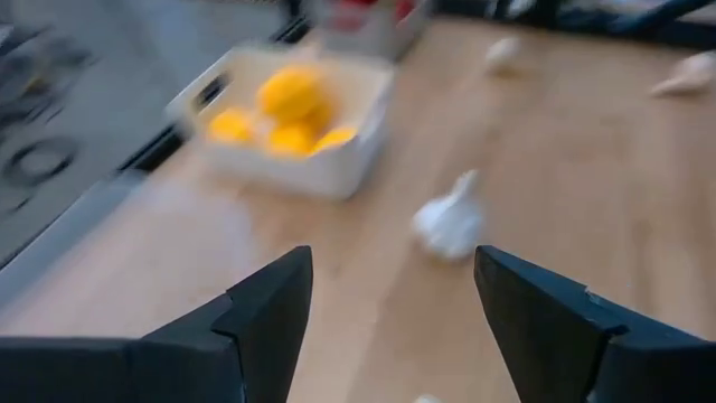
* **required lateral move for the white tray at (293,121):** left
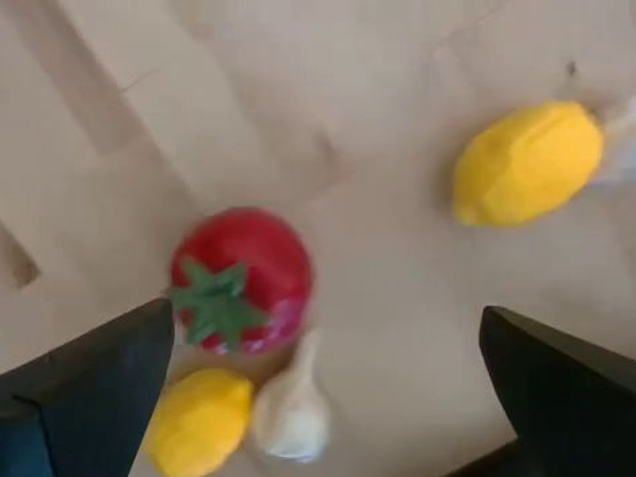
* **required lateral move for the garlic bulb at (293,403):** left
